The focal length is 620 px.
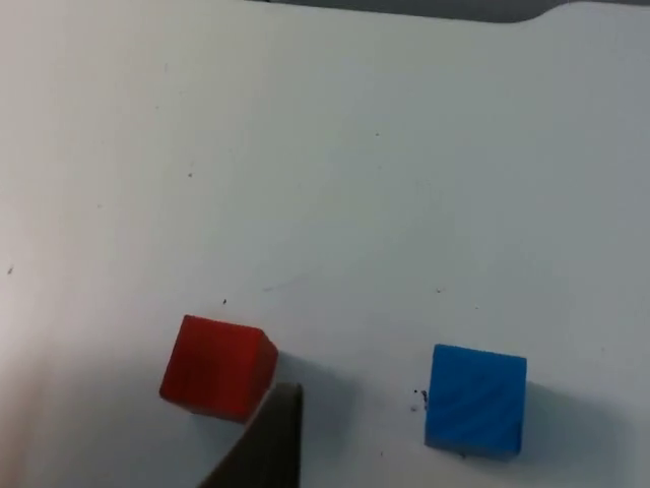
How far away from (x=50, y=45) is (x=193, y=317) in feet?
1.111

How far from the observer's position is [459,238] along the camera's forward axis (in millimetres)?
424

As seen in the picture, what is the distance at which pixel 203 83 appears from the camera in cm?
51.5

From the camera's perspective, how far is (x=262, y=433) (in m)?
0.094

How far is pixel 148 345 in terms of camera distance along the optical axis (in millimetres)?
425

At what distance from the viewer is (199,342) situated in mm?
365

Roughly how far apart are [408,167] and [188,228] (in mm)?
169

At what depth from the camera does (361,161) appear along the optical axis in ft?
1.514

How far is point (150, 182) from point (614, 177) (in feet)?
1.106

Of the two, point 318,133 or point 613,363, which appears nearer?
point 613,363

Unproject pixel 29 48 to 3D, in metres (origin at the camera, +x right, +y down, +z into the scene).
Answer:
(-0.264, -0.192, 0.562)

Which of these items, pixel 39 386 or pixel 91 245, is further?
pixel 91 245

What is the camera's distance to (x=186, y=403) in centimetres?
35.3

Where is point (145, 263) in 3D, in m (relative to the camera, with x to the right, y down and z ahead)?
(-0.130, 0.002, 0.452)

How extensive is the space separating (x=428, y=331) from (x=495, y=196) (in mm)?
110

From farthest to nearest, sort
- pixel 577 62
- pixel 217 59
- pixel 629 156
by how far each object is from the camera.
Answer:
pixel 217 59 → pixel 577 62 → pixel 629 156

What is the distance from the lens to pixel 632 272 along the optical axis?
397 millimetres

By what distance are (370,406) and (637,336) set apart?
0.552 ft

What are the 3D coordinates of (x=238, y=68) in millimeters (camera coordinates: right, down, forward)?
(-71, -160, 517)

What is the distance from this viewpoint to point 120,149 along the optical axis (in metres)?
0.499

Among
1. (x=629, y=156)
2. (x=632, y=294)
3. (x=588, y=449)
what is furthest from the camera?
(x=629, y=156)

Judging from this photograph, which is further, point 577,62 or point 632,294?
point 577,62

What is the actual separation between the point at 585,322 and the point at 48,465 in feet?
1.155
